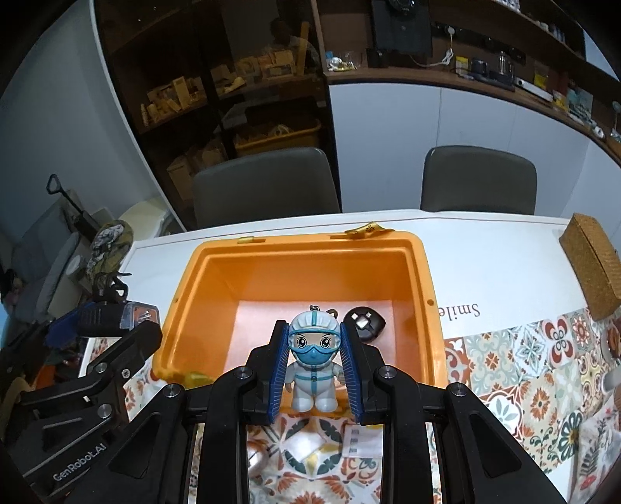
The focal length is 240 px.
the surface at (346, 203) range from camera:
95.7 centimeters.
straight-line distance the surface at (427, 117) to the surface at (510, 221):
47.7 centimeters.
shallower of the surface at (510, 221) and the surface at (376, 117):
The surface at (510, 221).
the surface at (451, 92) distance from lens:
56.3 centimeters.
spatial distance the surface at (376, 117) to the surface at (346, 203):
38.0 centimeters.
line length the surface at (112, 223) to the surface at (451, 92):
175.9 centimeters.
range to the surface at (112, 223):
101.6 centimeters.
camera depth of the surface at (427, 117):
65.4 centimeters.
